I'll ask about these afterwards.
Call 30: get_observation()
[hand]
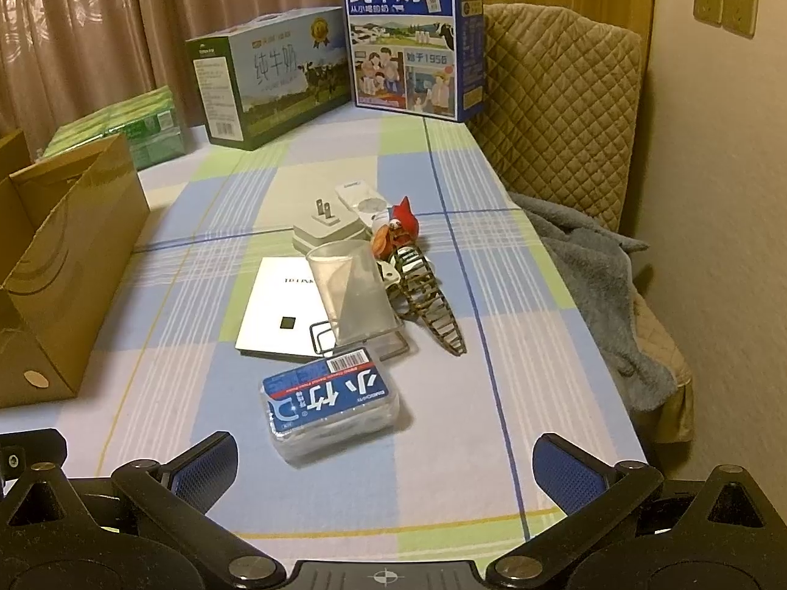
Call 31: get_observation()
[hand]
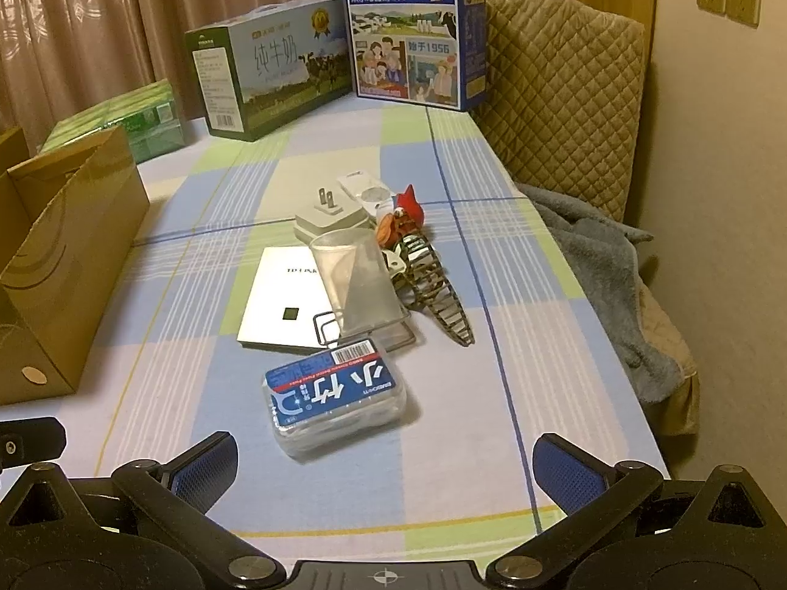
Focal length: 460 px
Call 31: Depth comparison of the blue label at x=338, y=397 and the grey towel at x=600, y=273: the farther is the grey towel.
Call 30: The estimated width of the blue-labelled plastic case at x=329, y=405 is 0.059 m.
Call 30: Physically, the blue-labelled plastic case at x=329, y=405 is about 0.084 m in length.
